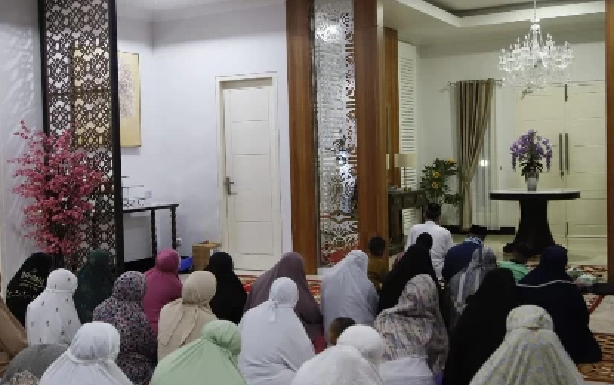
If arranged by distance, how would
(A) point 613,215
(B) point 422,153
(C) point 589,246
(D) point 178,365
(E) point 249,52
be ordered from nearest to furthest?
(D) point 178,365 → (A) point 613,215 → (E) point 249,52 → (C) point 589,246 → (B) point 422,153

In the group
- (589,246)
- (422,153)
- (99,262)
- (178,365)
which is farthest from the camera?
(422,153)

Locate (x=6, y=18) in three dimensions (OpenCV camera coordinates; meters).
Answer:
(-2.92, -1.69, 7.07)

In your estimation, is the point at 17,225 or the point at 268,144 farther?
the point at 268,144

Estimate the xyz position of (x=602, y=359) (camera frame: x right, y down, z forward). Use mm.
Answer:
(1882, 1061, 4861)

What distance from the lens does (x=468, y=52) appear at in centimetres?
1164

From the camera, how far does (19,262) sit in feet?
23.8

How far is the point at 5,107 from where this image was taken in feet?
23.2

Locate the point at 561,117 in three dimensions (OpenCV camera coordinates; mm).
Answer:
(3642, -1072, 10907)

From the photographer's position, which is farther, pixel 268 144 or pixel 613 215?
pixel 268 144

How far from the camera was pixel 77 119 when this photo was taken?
23.7 feet

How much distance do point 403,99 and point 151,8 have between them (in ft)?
13.9

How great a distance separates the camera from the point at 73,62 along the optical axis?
7.23 metres

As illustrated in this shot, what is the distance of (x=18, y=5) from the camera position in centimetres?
720

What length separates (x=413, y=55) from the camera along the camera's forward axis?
38.1ft

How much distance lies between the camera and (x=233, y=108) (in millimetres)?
8691

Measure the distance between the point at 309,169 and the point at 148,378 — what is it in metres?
4.58

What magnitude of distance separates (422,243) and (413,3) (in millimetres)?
4834

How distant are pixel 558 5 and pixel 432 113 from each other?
2.59 metres

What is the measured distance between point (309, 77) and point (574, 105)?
4.69 meters

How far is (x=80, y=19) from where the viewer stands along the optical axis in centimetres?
709

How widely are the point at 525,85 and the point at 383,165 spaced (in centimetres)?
262

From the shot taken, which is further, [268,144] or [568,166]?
[568,166]
